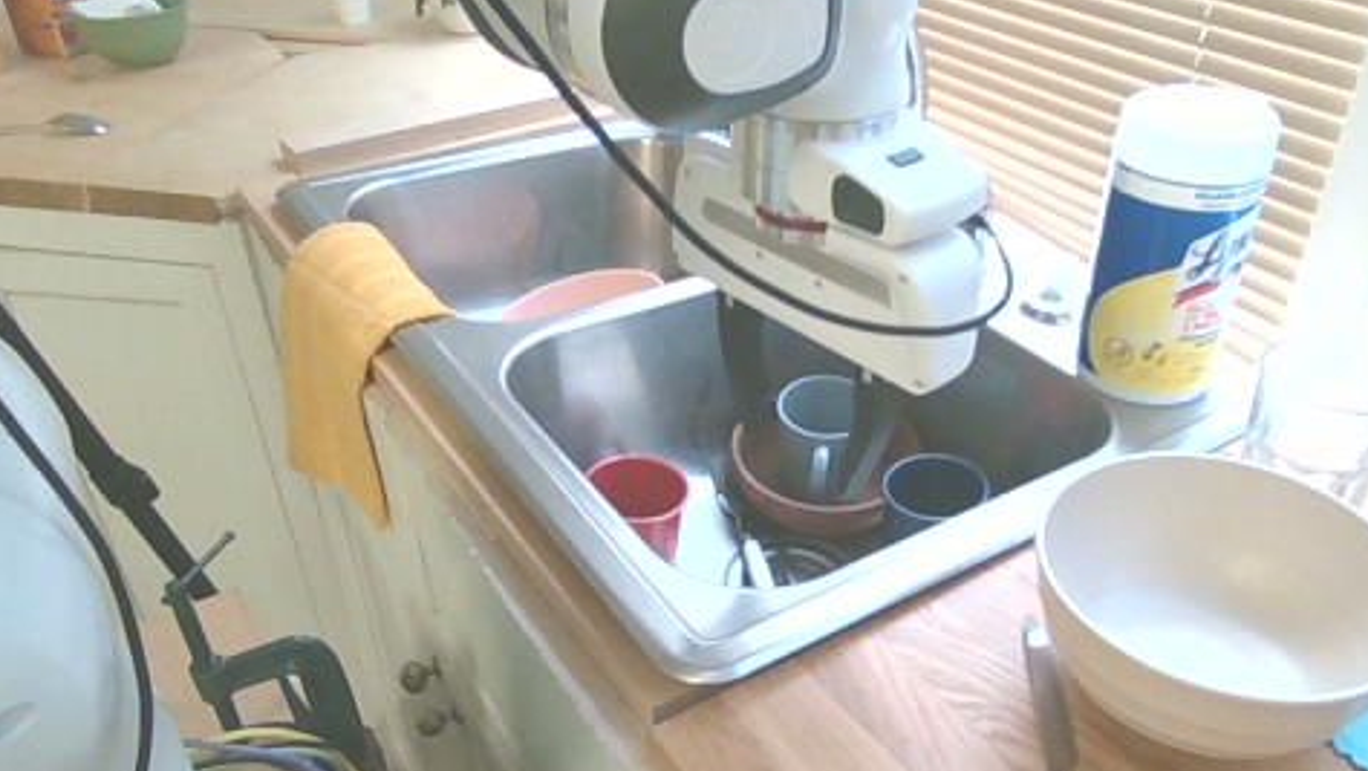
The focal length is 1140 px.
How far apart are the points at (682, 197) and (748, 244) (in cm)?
5.3
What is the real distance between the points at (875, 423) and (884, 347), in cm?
5.2
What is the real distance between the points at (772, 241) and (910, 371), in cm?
10.5
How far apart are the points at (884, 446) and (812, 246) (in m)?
0.120
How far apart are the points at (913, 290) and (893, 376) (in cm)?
6.0
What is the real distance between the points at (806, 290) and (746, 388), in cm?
9.9
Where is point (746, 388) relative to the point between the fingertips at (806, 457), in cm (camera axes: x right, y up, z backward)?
-3.6, 4.1, 0.3
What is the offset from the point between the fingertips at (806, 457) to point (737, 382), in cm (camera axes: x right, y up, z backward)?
-4.1, 4.5, -0.1
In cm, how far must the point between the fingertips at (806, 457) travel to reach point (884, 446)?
6.2
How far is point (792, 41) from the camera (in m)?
0.457
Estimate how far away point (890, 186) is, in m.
0.508
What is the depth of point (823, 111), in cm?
51.2
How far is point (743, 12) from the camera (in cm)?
44.0
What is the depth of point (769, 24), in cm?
44.8
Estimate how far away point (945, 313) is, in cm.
52.7
